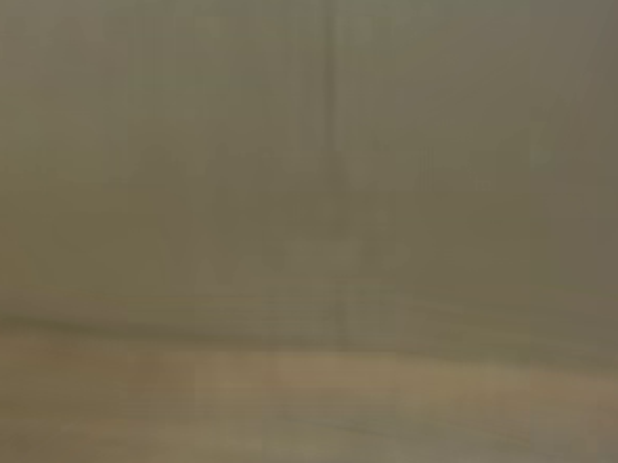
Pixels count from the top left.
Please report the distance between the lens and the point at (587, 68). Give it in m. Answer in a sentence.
Relative to the camera, the point at (587, 68) sits at a depth of 0.551 meters.
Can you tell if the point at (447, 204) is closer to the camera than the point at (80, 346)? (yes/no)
yes
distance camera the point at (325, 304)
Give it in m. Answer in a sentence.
From the look of it, the point at (325, 304) is 0.716 meters from the camera.
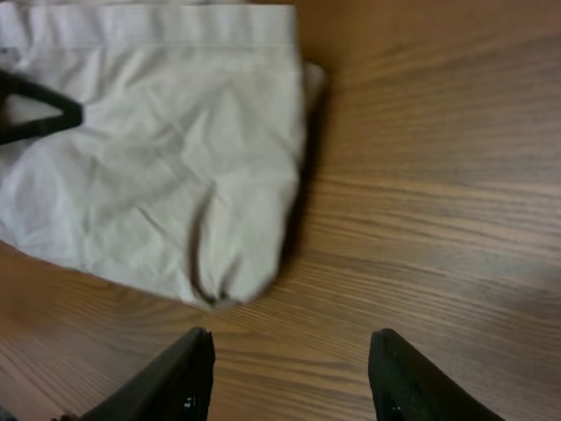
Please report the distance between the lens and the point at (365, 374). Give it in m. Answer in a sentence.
Relative to the camera, the point at (365, 374) sits at a depth of 0.318 meters.
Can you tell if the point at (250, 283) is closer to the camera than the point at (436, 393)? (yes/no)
no
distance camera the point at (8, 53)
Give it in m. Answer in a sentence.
From the look of it, the point at (8, 53) is 0.304 meters from the camera.
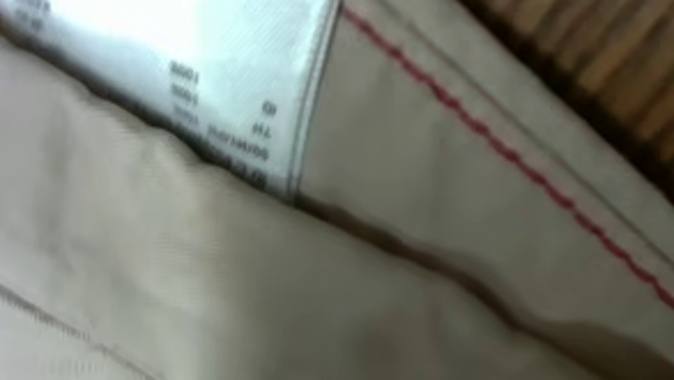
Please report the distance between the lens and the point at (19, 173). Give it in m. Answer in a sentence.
Relative to the camera, the point at (19, 173) sits at a depth of 0.121 meters.
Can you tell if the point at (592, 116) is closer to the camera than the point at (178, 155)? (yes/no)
yes
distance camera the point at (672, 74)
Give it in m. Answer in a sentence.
From the look of it, the point at (672, 74) is 0.066 meters from the camera.
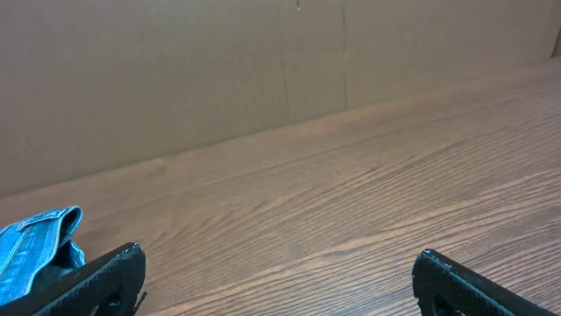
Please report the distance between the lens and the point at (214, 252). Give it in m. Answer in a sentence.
Relative to the camera, the point at (214, 252) sits at a depth of 0.340 meters.
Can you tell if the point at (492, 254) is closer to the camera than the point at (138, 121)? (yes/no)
yes
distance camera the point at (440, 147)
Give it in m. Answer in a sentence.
From the look of it, the point at (440, 147) is 0.474 meters from the camera.
